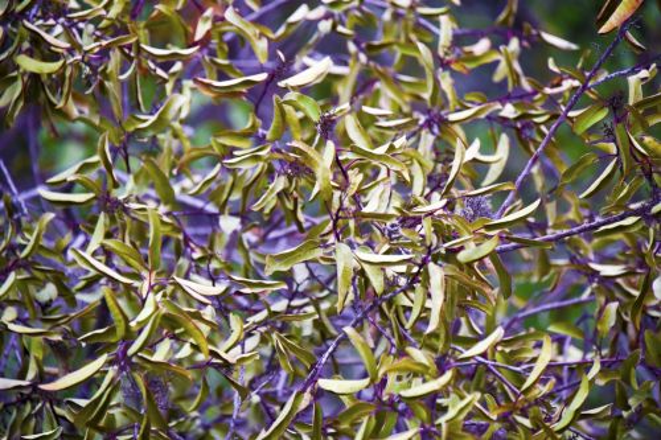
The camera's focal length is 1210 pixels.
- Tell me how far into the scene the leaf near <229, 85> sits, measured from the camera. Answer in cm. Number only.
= 106.3
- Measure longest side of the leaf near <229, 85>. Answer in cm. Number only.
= 6.3
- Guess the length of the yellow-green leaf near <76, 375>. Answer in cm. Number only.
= 5.7
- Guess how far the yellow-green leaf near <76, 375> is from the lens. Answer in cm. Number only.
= 96.2
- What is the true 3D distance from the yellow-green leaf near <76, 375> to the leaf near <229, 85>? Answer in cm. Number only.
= 28.7
